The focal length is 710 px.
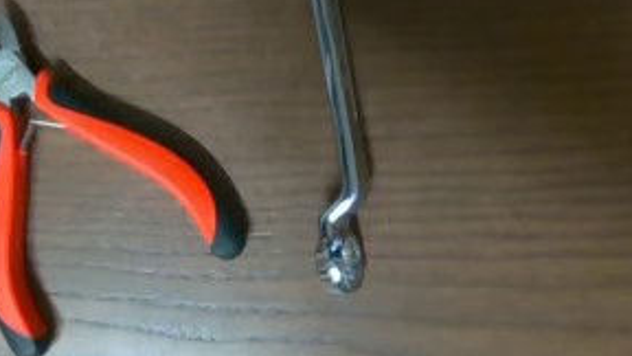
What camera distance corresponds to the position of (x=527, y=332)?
22.5 centimetres

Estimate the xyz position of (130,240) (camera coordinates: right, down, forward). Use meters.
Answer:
(-0.060, 0.020, 0.223)

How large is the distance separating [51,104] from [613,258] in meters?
0.18

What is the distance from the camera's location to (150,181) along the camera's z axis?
223 millimetres

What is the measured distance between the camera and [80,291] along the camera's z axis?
22.3 centimetres

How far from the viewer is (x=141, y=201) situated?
22.3 cm

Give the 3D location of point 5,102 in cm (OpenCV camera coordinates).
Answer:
(-9.6, -2.3, 21.3)

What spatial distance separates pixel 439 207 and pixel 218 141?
0.07m

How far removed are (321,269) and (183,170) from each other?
53 millimetres

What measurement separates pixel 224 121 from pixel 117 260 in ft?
0.18

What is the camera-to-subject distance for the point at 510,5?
225 mm

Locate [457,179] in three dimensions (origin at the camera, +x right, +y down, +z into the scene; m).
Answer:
(0.043, 0.001, 0.225)

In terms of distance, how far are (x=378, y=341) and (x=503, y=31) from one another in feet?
0.33

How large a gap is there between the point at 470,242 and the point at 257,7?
0.10 m

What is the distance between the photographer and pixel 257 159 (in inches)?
8.81

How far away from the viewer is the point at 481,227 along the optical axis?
8.85 inches

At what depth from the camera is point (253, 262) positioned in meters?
0.22

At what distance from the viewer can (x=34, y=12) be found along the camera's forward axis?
22.3cm
